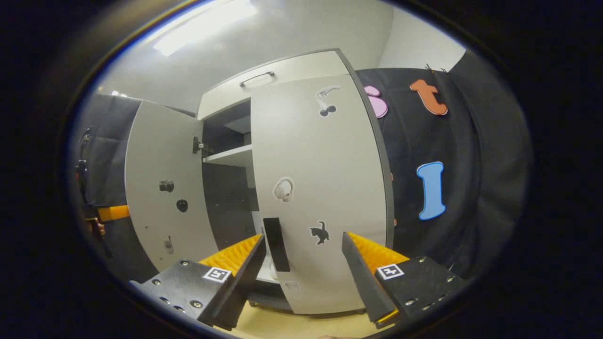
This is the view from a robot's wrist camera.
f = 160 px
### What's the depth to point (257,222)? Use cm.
66.2

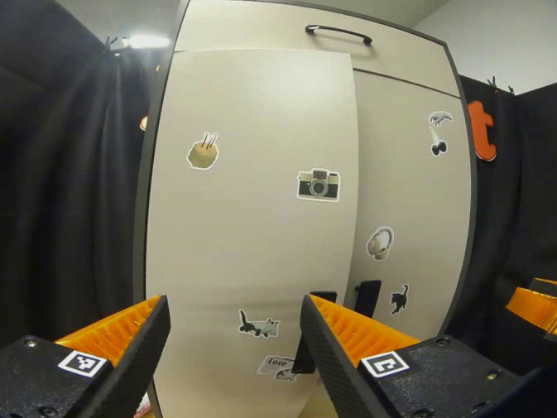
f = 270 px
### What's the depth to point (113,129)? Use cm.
56.7

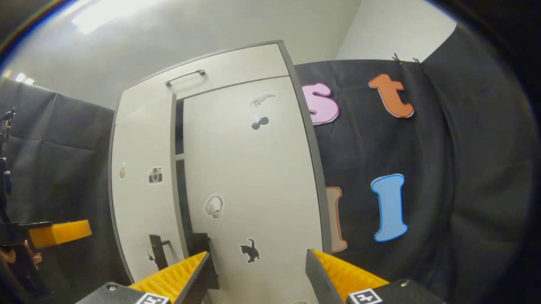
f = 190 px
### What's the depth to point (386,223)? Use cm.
55.6

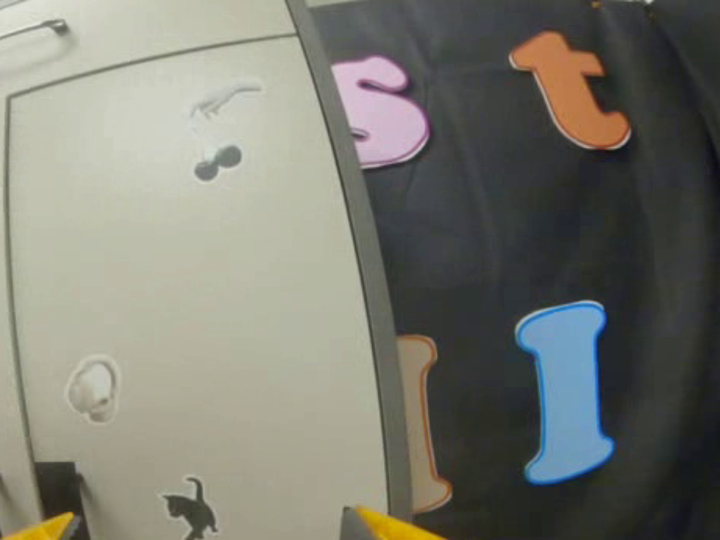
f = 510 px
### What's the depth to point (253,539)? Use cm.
29.4

